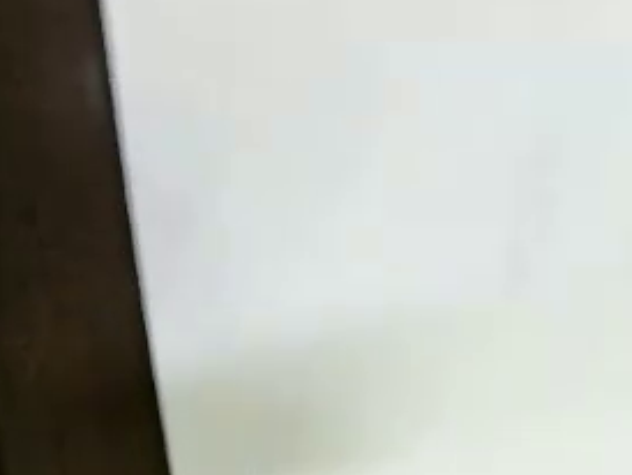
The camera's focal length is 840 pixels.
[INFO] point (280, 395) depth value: 17.3 centimetres
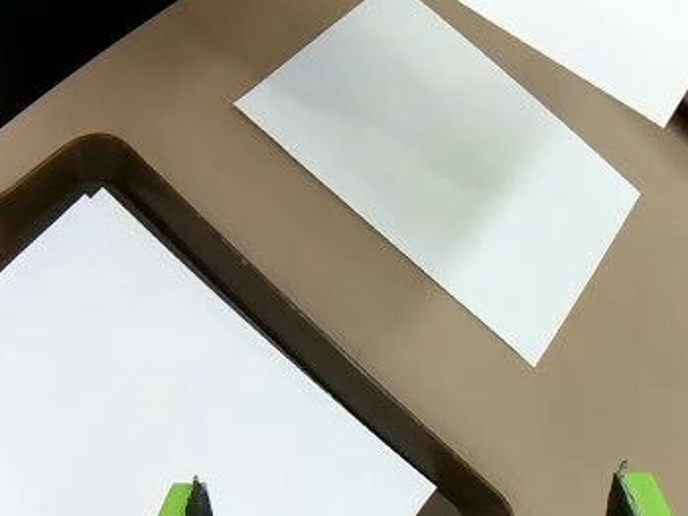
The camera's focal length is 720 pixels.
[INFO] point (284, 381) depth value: 44.4 centimetres
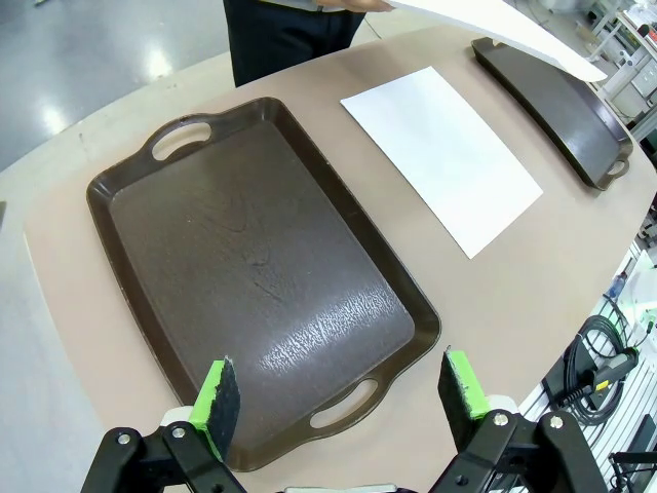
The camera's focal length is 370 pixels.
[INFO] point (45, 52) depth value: 154.1 centimetres
